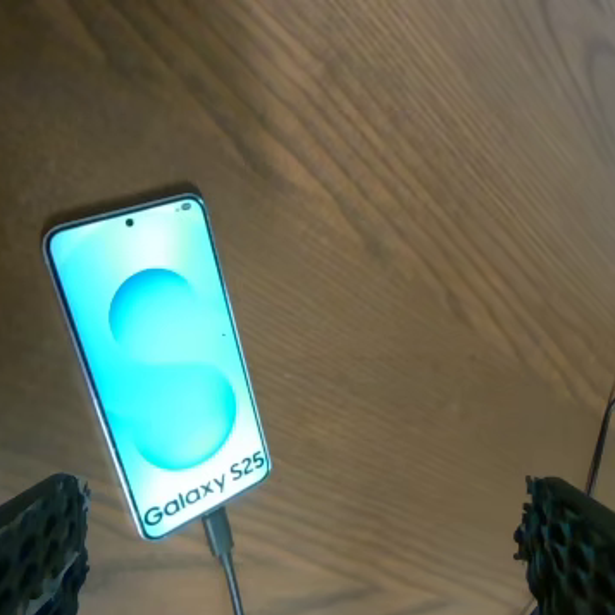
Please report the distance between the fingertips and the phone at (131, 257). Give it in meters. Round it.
The fingertips are 0.16 m from the phone at (131, 257).

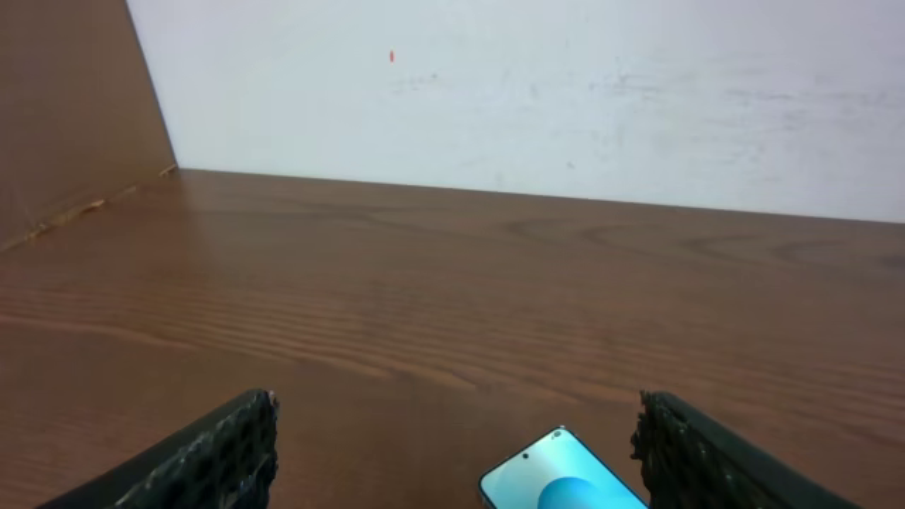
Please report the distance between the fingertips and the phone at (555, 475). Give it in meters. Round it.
The fingertips are 0.19 m from the phone at (555, 475).

